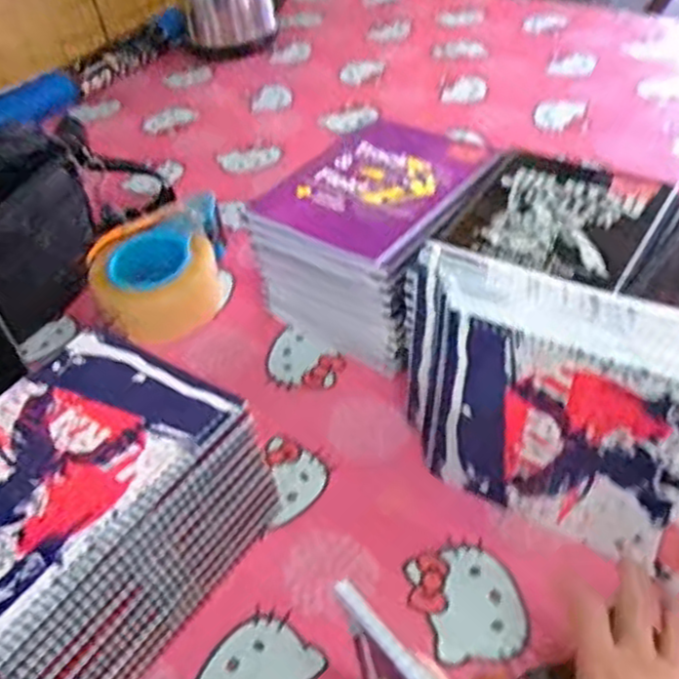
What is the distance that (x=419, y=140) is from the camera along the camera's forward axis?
2.359ft

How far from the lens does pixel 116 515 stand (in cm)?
42.4

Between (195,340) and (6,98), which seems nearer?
(195,340)

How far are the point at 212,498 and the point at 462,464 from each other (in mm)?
188

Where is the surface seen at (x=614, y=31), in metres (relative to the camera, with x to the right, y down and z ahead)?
(0.419, -0.469, 1.141)

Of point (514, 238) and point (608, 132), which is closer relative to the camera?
point (514, 238)

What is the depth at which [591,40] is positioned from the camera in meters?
1.130

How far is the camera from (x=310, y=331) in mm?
693

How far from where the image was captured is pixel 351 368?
669 mm

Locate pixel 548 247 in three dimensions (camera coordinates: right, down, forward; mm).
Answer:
(164, -72, 586)

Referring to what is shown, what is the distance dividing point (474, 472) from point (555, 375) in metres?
0.114

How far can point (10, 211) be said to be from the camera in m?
0.672

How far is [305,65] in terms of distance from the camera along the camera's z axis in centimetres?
117.3

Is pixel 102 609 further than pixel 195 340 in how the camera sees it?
No

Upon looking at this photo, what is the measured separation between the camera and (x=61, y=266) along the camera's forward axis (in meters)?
0.752

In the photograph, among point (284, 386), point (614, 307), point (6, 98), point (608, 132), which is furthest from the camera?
point (6, 98)

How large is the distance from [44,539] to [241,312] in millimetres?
358

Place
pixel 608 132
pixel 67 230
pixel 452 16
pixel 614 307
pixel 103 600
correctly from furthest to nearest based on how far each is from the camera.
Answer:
pixel 452 16 > pixel 608 132 > pixel 67 230 > pixel 614 307 > pixel 103 600

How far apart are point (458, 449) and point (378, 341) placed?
5.54 inches

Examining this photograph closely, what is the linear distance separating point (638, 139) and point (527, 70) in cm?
24.4

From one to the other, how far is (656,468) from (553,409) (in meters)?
0.072

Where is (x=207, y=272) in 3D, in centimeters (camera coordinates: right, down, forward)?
(-12.8, -6.4, 72.5)

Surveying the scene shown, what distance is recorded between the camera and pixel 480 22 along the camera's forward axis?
1237 millimetres
